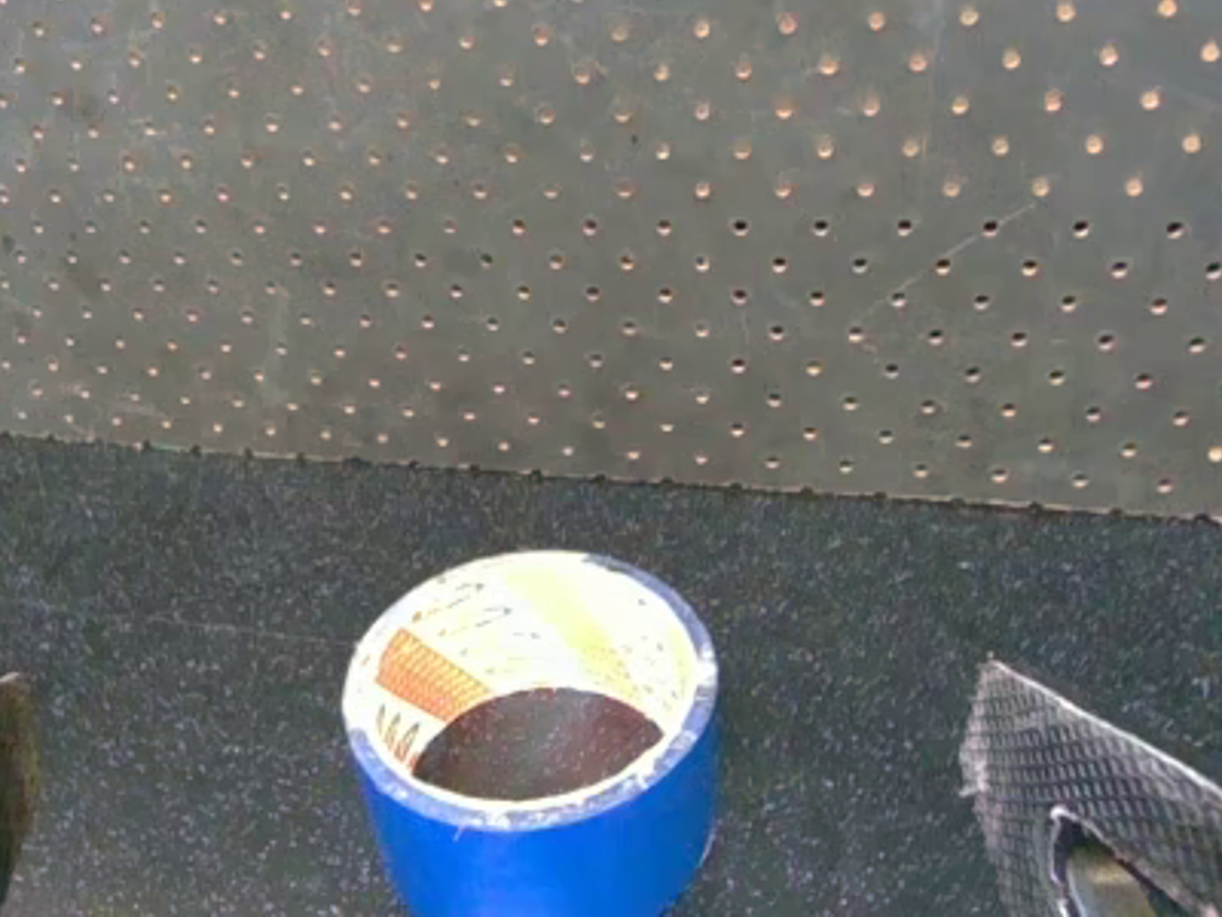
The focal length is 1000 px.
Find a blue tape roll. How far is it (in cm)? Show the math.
Location: (600, 854)
Endpoints: (349, 733), (716, 733)
Apparent size = 716 − 349 = 367 px
True size ≈ 8.4 cm
Depth = focal length × true size ÷ apparent size = 1000 × 8.4 ÷ 367 = 22.9 cm
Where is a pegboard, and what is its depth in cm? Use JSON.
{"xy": [896, 169], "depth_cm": 32.5}
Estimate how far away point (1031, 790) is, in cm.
7.9
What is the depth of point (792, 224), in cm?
34.3
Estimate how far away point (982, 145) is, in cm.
31.4
